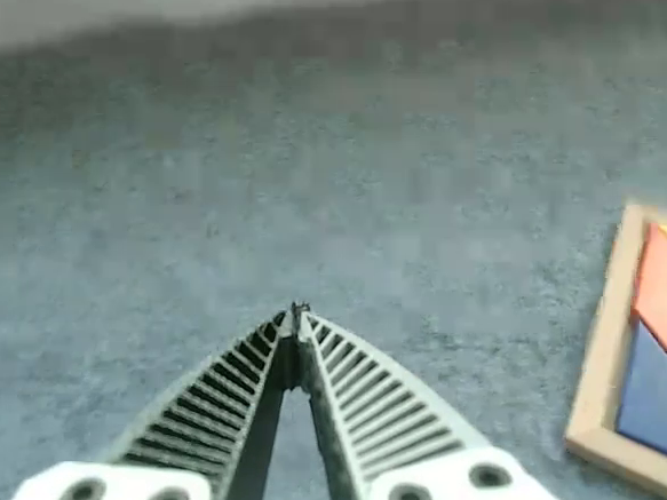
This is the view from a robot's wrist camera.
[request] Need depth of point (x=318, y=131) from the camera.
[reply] 30.9 centimetres
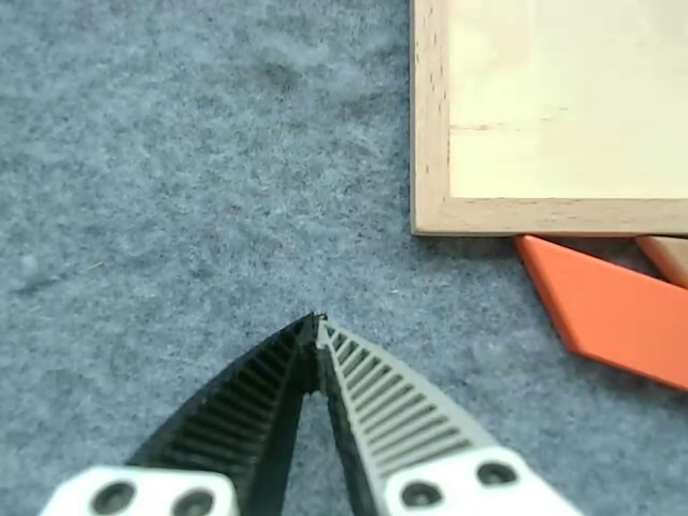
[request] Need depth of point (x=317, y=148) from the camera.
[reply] 13.8 centimetres
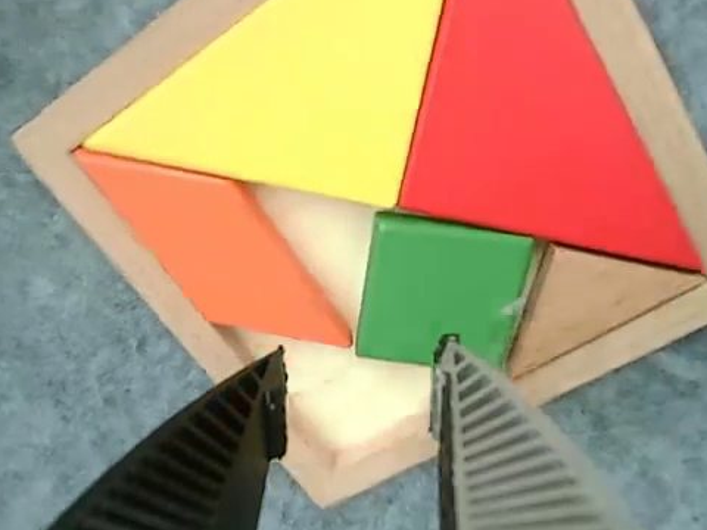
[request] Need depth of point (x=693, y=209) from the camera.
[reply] 14.4 centimetres
